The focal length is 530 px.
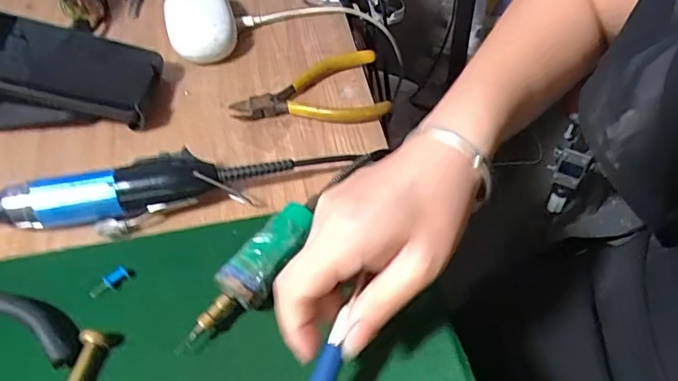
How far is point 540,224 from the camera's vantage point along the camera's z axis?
1.240 m

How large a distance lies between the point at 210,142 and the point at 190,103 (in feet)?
0.160

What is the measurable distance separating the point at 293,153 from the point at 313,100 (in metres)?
0.059

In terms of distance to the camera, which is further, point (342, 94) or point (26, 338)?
point (342, 94)

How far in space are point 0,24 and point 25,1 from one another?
16.1 cm

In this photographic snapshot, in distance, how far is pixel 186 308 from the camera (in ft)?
1.054

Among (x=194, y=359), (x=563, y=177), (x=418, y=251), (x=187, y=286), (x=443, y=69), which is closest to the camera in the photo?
(x=418, y=251)

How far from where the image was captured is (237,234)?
1.141 ft

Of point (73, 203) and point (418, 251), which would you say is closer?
point (418, 251)

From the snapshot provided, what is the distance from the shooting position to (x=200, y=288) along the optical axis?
1.081 feet

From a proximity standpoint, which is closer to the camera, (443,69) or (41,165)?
(41,165)

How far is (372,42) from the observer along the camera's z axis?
21.81 inches

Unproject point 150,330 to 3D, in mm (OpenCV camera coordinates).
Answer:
(-106, 80, 313)

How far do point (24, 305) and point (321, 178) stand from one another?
7.45 inches

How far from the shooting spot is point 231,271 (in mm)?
303

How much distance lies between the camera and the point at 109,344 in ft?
1.009

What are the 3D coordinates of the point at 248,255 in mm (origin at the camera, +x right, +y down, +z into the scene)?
(-50, 37, 306)

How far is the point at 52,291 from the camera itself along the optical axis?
331 millimetres

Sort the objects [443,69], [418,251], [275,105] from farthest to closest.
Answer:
[443,69] > [275,105] > [418,251]

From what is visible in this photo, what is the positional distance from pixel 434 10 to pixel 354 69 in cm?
105.3

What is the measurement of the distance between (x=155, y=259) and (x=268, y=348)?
101mm

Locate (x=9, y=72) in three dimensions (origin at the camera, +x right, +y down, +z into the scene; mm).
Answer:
(-228, -82, 397)

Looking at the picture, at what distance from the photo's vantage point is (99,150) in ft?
1.374
